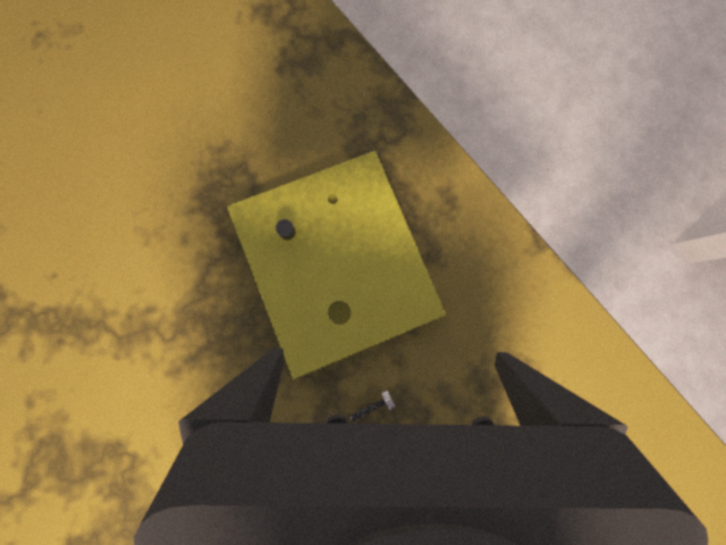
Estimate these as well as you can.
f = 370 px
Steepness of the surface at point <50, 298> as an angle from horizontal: 0°
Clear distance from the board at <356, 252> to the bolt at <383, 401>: 0.029m
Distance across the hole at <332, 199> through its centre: 0.007m
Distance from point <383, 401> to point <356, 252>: 0.095m
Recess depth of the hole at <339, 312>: 0.009m
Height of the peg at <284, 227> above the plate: 0.012m
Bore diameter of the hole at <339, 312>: 0.015m
